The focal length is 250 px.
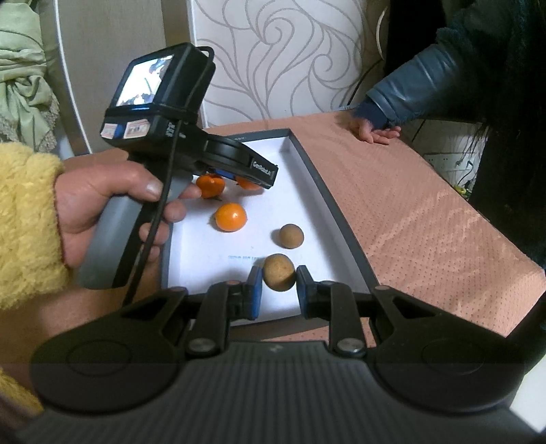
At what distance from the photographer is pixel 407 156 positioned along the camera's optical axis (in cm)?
42.2

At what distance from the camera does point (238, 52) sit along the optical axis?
0.525m

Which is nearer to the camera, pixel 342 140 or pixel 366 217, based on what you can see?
pixel 366 217

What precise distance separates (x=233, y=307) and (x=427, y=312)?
70 mm

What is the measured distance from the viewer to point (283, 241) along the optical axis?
0.260 metres

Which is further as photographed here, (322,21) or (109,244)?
(322,21)

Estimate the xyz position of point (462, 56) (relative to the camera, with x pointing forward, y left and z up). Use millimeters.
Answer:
(312, -348, 291)

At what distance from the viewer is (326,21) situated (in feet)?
1.631

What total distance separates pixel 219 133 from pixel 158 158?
1.143 feet

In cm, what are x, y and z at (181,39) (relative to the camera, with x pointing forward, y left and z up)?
(42.5, 20.5, 36.9)

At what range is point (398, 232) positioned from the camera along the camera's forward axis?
0.922 ft

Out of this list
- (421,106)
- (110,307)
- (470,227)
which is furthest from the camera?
(421,106)

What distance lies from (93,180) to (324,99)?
63.1cm

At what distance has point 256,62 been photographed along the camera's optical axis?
1.807 ft

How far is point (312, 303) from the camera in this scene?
0.320 ft

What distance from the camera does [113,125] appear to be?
0.154 meters

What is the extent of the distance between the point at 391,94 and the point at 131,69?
434mm

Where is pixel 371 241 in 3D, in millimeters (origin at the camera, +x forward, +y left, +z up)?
(272, -106, -35)

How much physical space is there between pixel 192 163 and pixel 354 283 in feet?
0.574

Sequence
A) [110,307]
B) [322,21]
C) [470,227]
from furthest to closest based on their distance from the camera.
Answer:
[322,21] > [470,227] > [110,307]

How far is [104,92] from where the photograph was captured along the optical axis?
0.460 m

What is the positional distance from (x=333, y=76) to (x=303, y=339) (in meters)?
0.635

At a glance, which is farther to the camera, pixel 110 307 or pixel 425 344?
pixel 110 307
